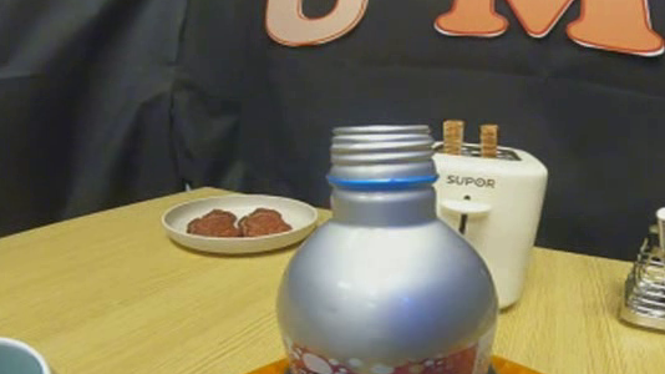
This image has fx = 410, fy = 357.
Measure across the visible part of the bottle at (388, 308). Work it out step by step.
Actual size ≈ 6.2 cm
Opposite edges: (278, 311), (497, 306)
Size in pixels = √((497 - 278)² + (311 - 306)²) = 219 px
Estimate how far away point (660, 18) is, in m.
0.48
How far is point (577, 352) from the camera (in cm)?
31.2
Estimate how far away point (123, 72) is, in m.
0.77
